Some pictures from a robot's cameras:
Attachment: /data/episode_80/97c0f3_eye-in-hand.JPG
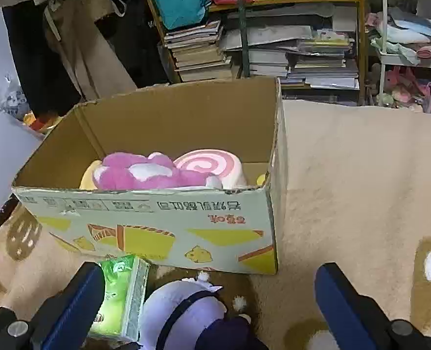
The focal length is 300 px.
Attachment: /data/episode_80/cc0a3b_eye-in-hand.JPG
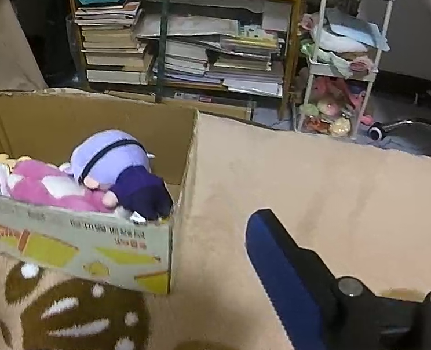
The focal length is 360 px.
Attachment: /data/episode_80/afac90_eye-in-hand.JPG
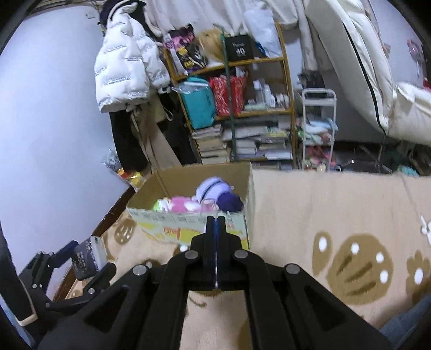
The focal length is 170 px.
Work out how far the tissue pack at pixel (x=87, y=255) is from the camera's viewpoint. Roughly 0.134 metres
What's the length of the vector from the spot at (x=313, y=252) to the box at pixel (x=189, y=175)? Roughly 0.321 metres
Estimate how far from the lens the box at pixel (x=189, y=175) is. Roughly 0.394 metres
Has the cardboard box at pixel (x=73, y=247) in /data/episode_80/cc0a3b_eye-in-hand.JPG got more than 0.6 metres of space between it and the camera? No
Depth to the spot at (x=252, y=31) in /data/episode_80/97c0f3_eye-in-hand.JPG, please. Roughly 0.943 metres
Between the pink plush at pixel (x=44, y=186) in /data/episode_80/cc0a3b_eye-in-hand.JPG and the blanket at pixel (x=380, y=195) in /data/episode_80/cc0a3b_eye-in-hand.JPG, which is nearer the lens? The pink plush
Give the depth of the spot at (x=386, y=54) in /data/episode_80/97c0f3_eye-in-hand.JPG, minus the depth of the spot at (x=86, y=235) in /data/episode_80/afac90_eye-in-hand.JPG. -0.208 metres
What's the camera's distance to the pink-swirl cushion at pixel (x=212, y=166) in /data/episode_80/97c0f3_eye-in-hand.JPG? Roughly 0.276 metres
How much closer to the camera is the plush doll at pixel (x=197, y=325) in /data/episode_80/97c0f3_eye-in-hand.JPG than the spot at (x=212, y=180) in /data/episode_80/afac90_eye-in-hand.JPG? 0.125 metres
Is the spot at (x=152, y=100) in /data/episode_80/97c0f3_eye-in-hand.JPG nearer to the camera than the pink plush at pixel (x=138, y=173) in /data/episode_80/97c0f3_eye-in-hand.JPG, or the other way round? The pink plush at pixel (x=138, y=173) in /data/episode_80/97c0f3_eye-in-hand.JPG
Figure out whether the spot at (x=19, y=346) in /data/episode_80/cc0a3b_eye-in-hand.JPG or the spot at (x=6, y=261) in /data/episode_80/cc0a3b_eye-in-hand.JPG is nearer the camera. The spot at (x=19, y=346) in /data/episode_80/cc0a3b_eye-in-hand.JPG
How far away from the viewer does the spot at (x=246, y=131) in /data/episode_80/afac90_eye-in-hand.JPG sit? Roughly 1.048 metres
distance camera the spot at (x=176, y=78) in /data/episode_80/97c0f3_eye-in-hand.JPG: Roughly 1.090 metres
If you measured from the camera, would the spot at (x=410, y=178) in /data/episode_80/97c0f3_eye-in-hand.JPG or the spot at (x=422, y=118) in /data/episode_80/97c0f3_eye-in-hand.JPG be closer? The spot at (x=410, y=178) in /data/episode_80/97c0f3_eye-in-hand.JPG
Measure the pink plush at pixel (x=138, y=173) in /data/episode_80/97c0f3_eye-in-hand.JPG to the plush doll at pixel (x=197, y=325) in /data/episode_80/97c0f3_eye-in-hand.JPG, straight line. Roughly 0.132 metres
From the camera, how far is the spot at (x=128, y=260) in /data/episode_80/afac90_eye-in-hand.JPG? Roughly 0.335 metres
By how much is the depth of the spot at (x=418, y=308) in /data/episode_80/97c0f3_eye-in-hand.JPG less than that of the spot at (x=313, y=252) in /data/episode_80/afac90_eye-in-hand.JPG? 0.057 metres
